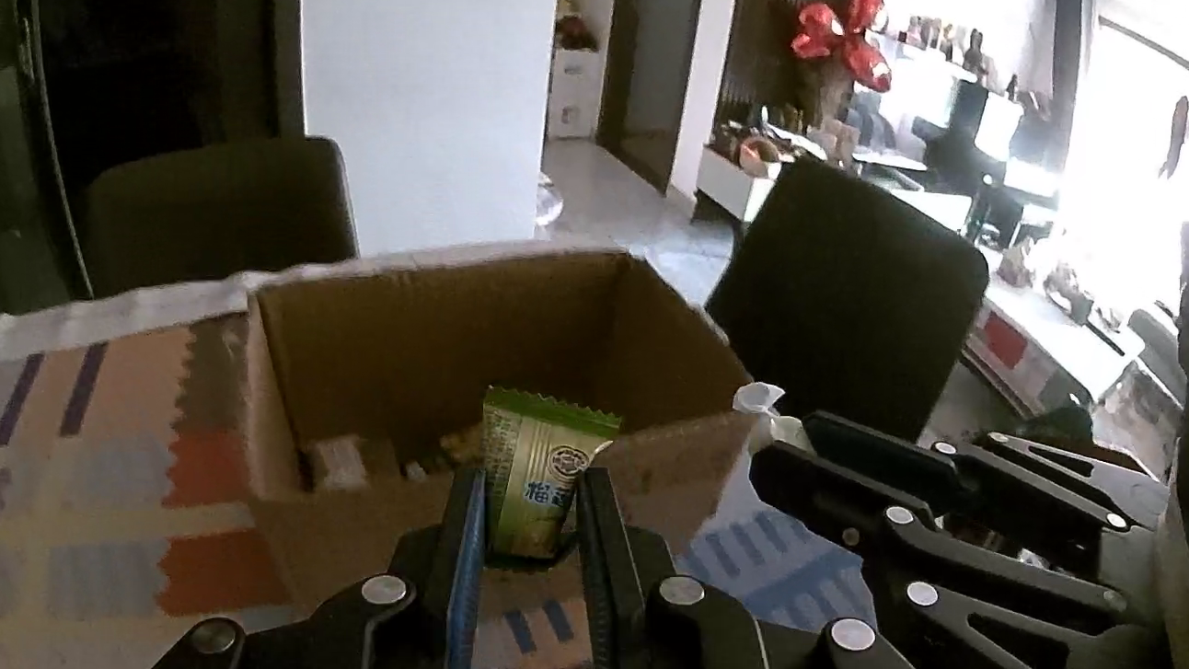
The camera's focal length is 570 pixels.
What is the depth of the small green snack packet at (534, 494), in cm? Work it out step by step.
Real size ≈ 3.7 cm
Opposite edges: (522, 558), (554, 399)
Apparent size = √((554 - 522)² + (558 - 399)²) = 162 px
Depth = focal length · real size / apparent size = 570 · 3.7 / 162 = 13.0 cm
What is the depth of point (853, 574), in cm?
33.6
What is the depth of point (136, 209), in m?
0.594
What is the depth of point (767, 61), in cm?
224.2
